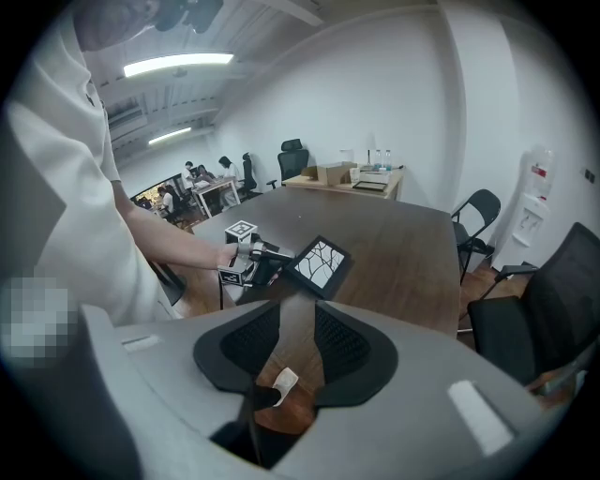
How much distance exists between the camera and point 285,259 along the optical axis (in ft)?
1.138

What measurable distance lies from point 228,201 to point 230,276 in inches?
114.94

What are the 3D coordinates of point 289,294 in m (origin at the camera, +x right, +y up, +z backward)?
(-0.028, -0.133, -0.323)

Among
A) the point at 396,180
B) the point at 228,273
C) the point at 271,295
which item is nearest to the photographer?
the point at 228,273

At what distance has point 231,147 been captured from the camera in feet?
10.124

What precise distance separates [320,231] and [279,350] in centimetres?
39.3

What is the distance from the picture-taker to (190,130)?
9.414 ft

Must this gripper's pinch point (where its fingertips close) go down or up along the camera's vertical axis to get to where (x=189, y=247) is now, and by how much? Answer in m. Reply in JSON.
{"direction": "up", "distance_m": 0.032}

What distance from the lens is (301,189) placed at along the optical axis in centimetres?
97.6

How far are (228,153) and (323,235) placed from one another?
4248 millimetres

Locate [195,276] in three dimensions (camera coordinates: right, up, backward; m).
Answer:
(-1.223, -0.430, -1.396)

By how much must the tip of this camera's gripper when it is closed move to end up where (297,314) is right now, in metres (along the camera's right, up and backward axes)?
(0.000, -0.107, -0.174)

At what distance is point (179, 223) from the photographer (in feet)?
9.886

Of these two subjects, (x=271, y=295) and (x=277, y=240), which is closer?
(x=271, y=295)

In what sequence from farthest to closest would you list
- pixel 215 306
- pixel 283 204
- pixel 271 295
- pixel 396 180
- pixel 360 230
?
pixel 215 306, pixel 396 180, pixel 283 204, pixel 360 230, pixel 271 295

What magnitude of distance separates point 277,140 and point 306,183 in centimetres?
164.9

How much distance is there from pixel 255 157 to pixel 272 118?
0.997 metres

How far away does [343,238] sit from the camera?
18.07 inches

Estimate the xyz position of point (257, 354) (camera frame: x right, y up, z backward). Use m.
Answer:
(-0.027, -0.073, -0.073)

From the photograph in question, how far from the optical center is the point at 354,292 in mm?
297

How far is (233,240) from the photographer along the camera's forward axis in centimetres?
34.2

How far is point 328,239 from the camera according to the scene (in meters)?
0.469

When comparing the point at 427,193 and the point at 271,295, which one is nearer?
the point at 271,295

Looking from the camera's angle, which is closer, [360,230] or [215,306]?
[360,230]

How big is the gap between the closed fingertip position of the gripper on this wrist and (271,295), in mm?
245

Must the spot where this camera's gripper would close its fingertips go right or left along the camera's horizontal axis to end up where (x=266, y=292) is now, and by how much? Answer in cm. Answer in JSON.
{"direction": "left", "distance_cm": 7.9}

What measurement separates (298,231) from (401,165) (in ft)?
4.772
